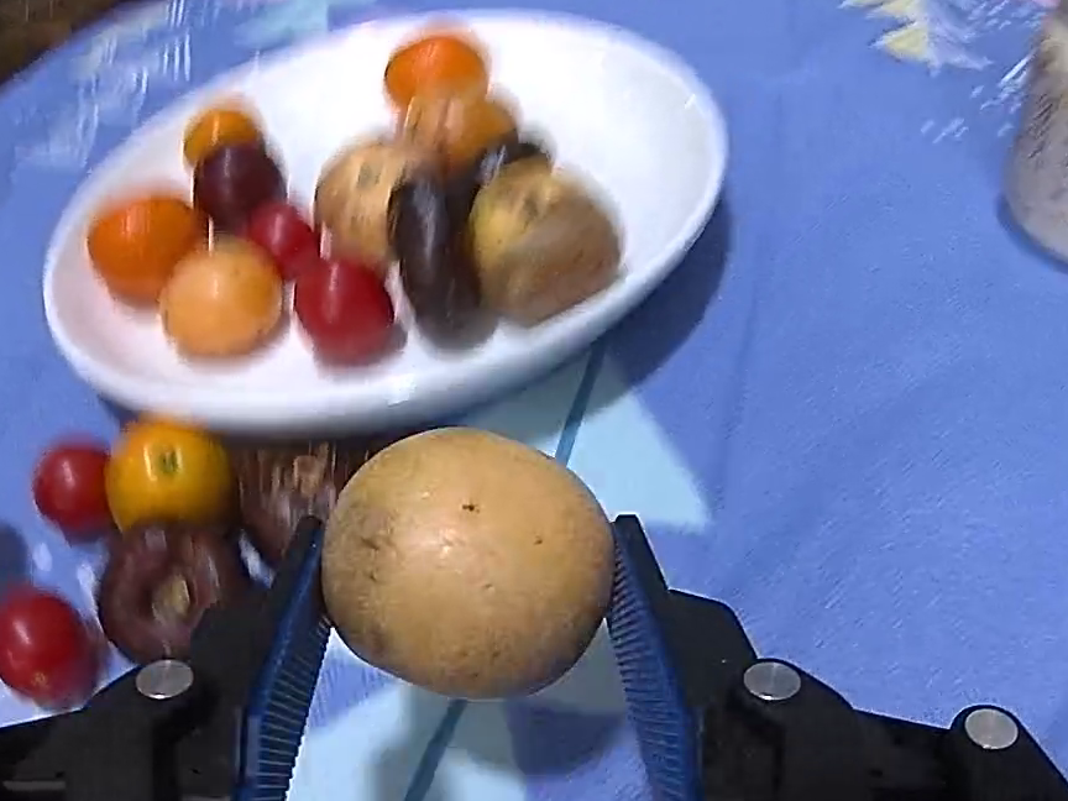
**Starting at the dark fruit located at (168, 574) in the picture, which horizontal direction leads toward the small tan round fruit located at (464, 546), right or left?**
Right

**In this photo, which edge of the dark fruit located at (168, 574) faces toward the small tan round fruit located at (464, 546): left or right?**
Right

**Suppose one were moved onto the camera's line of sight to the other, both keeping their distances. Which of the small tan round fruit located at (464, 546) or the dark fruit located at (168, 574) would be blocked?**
The dark fruit

